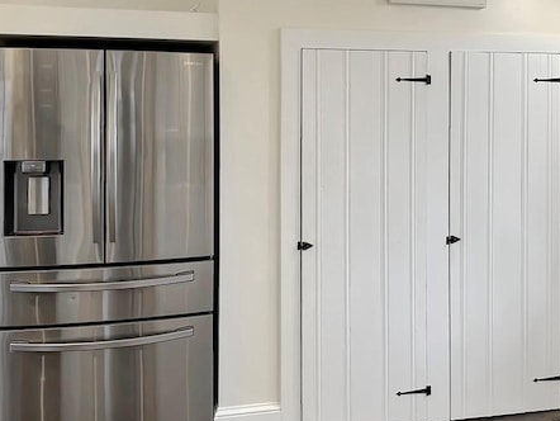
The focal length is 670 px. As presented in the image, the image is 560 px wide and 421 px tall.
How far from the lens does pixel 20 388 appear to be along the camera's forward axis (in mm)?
2900

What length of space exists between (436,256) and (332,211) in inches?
23.9

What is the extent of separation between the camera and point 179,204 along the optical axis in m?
3.00

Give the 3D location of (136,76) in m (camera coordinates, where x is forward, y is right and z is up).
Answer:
(2.91, -0.62, 0.58)

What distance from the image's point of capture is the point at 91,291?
2916mm

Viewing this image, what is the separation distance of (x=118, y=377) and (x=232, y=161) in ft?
3.61

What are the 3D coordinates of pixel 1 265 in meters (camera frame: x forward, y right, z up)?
(2.86, -1.18, -0.23)

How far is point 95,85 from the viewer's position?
2869 millimetres

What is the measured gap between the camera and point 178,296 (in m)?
3.05

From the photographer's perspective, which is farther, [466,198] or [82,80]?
[466,198]

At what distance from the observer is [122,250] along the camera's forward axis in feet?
9.66

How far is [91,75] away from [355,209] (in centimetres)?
136

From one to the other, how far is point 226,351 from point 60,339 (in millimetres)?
754

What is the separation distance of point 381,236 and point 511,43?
1.21m

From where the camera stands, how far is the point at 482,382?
346cm

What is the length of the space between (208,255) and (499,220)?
1533 mm

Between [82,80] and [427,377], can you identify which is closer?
[82,80]

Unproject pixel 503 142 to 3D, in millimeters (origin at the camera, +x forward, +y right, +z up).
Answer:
(3426, 1162, 352)

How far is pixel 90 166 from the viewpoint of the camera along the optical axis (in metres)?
2.88

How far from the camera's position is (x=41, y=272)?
288cm
